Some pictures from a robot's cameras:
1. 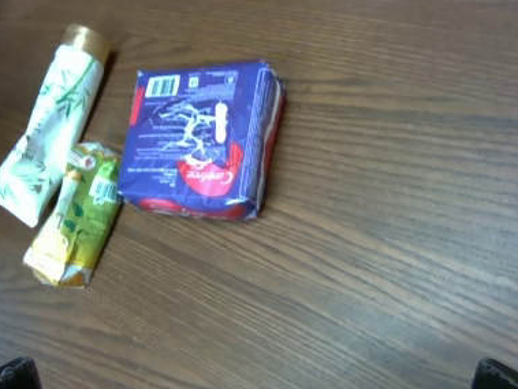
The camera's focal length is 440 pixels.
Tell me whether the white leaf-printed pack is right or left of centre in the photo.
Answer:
Left
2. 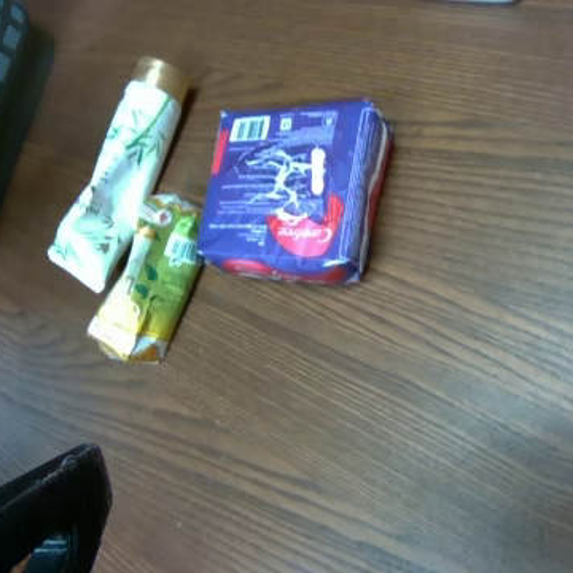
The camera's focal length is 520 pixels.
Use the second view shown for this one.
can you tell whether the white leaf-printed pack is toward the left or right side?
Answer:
Left
